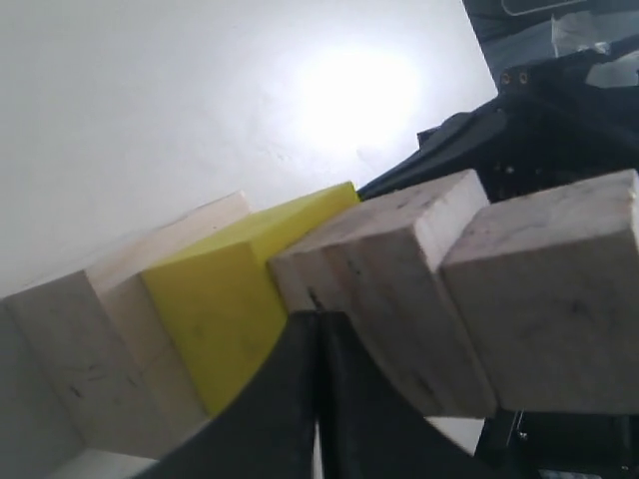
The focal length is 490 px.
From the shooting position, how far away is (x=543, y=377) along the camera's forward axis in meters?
0.107

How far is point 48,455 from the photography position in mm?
211

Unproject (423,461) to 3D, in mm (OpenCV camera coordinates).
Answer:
(13, 31, 62)

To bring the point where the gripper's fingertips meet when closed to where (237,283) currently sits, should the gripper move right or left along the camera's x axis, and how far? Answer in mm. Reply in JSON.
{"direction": "left", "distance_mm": 26}

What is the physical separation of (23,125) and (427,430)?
0.236 meters

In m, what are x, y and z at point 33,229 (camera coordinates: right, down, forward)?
(-0.130, 0.005, 0.226)

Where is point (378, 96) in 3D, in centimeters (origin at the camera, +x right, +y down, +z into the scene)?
(6.2, -12.2, 49.6)

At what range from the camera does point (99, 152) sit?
0.258 meters

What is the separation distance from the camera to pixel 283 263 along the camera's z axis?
14.0 cm

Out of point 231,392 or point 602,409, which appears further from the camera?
point 231,392

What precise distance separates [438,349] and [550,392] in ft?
0.081

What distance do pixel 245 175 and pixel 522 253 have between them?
25.1 cm

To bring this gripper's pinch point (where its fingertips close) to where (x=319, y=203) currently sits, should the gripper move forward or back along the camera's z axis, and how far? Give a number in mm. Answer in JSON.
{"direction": "forward", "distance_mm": 48}

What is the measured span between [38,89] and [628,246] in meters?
0.255

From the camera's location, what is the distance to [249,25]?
369mm

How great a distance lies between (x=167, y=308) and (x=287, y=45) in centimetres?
28.4

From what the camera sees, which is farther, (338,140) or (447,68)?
(447,68)

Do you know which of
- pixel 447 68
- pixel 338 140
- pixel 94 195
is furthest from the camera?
pixel 447 68

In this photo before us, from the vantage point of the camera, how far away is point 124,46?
0.933 feet

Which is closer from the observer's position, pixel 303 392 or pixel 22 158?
pixel 303 392

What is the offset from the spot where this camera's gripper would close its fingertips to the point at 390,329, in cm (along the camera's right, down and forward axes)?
(1.7, -0.3, 0.5)

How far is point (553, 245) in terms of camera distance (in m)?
0.097

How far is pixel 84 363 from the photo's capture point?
7.59 inches

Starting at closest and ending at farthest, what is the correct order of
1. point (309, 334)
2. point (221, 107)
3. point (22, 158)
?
point (309, 334)
point (22, 158)
point (221, 107)

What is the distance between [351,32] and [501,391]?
0.431m

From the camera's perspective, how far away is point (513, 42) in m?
2.005

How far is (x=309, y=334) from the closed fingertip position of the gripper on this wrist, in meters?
0.020
